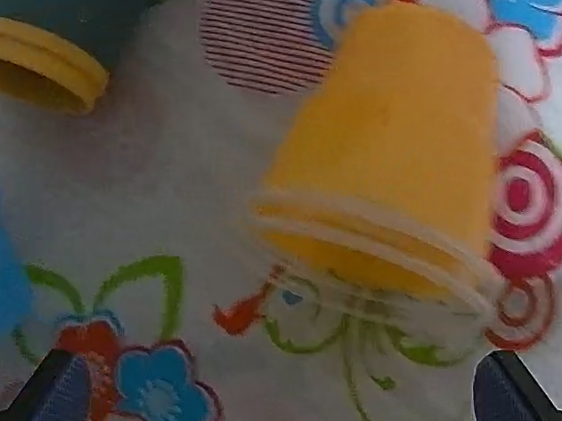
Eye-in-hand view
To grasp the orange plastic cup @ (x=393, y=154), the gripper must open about 5.8 cm.
